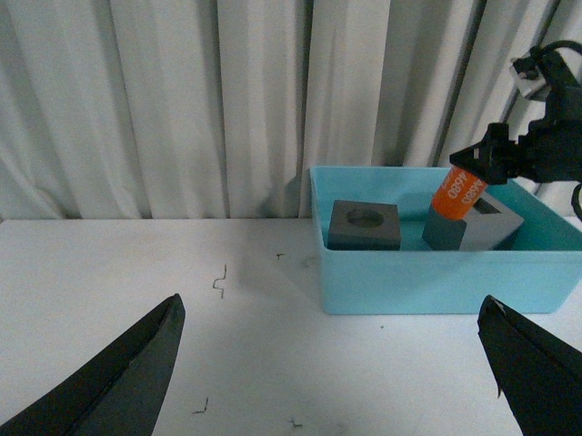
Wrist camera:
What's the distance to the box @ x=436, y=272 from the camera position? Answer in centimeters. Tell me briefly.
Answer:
Somewhere near 40.1cm.
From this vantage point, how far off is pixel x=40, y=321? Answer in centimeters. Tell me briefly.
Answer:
That's 43.1cm.
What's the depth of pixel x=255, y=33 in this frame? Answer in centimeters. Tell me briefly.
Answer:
Pixel x=255, y=33 sits about 46.0cm away.
